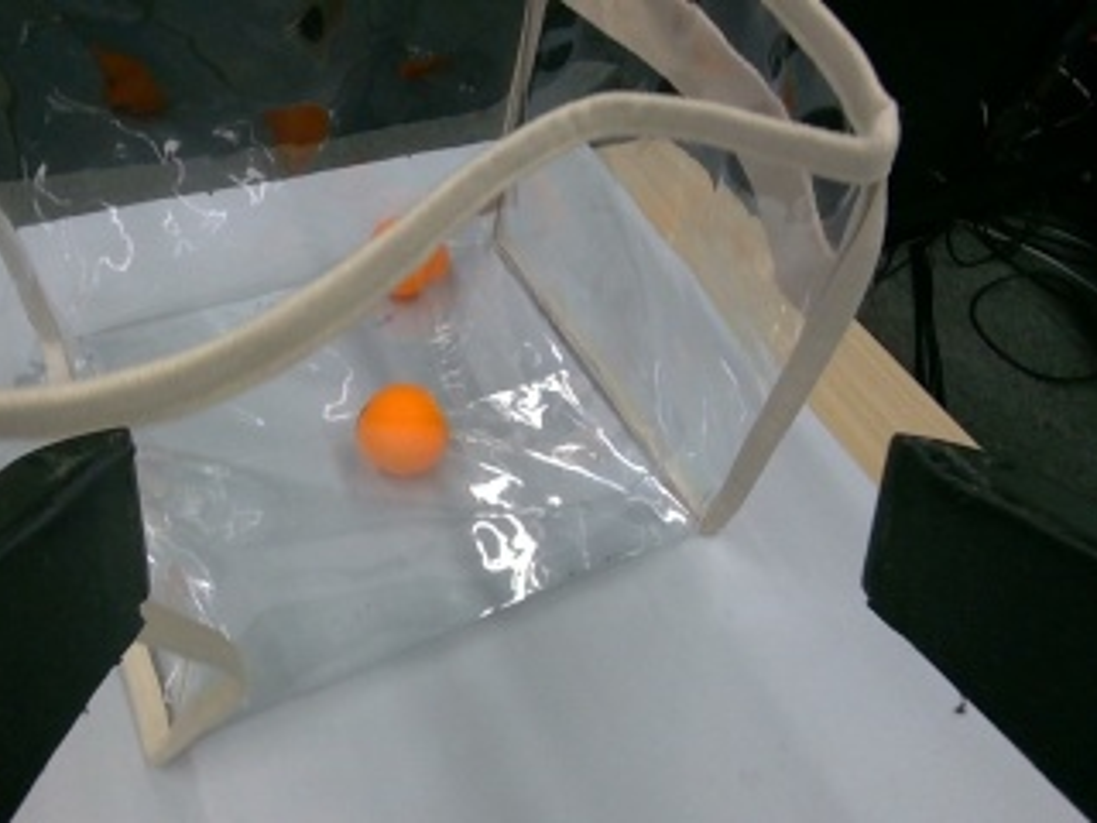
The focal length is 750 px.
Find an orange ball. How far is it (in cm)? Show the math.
Pixel: (399, 420)
Edges: (358, 430), (447, 430)
Size in the image = 447 - 358 = 89 px
Actual size: about 3.9 cm
Distance from the camera = focal length * actual size / size in the image = 750 * 3.9 / 89 = 32.9 cm
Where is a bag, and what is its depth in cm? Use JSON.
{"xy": [203, 166], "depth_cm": 35.2}
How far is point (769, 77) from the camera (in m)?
0.22
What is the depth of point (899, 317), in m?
1.35
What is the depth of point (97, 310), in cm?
36.2
